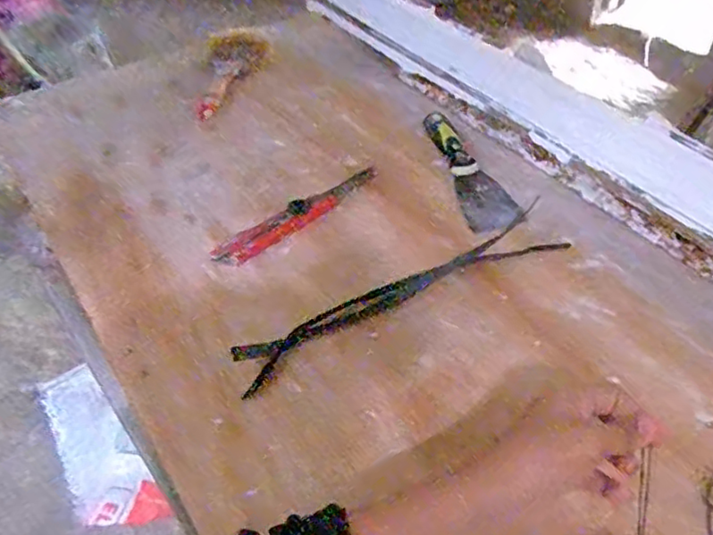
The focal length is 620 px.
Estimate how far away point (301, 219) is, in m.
0.601
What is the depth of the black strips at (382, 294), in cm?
54.0
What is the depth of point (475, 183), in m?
0.645
